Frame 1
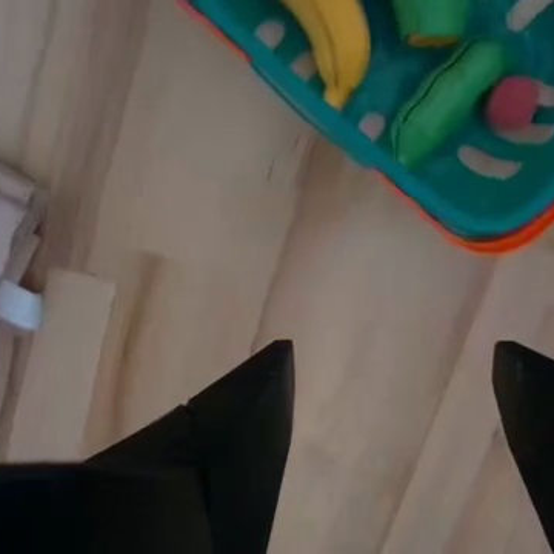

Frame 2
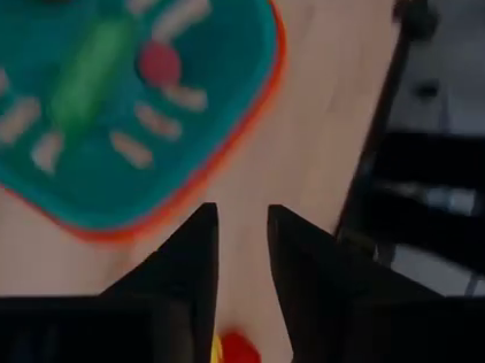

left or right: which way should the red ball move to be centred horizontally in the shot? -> right
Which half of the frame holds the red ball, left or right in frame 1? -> right
